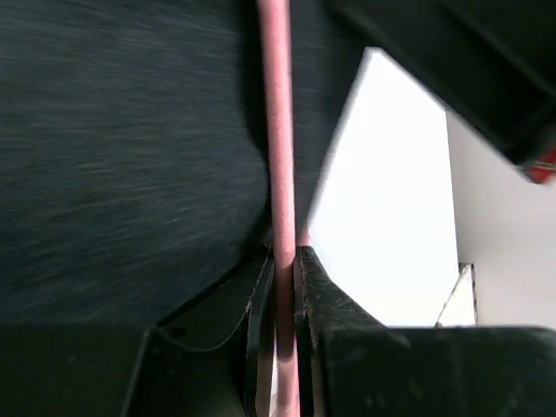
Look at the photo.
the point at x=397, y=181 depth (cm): 35
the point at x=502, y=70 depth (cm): 14
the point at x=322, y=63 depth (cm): 17
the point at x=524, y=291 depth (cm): 57
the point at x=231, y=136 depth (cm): 14
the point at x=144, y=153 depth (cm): 12
